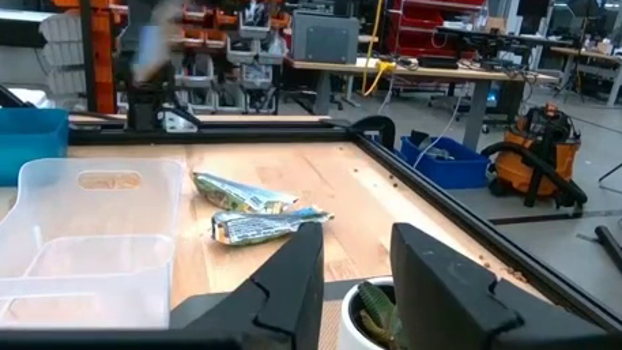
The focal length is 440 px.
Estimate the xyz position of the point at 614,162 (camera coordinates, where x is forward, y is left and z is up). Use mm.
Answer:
(3561, -2488, 101)

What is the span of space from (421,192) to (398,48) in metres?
4.317

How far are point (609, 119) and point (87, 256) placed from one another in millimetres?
5858

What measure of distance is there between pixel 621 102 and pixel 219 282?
252.04 inches

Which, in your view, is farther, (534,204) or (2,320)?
(534,204)

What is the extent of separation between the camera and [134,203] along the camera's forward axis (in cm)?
44.2

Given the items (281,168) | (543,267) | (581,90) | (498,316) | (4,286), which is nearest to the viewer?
(498,316)

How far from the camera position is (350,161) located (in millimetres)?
725

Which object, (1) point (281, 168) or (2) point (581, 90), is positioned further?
(2) point (581, 90)

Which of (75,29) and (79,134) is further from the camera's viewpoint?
(75,29)

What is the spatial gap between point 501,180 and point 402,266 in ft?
9.930

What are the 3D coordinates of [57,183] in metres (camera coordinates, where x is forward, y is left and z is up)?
(0.412, 0.236, -0.007)

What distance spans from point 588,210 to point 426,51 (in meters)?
2.481

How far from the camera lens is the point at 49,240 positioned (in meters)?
0.423

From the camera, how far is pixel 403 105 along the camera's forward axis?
173.55 inches

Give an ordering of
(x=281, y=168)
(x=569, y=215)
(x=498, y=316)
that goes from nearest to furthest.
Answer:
1. (x=498, y=316)
2. (x=281, y=168)
3. (x=569, y=215)

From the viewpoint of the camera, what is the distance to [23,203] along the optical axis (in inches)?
15.33

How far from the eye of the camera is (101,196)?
0.430m

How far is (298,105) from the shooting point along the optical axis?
342.6 centimetres

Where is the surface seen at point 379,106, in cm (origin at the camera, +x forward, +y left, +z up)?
(381.2, -59.0, 59.1)

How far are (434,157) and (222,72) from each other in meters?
1.467

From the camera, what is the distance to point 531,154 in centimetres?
260.8

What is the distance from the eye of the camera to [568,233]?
2407mm
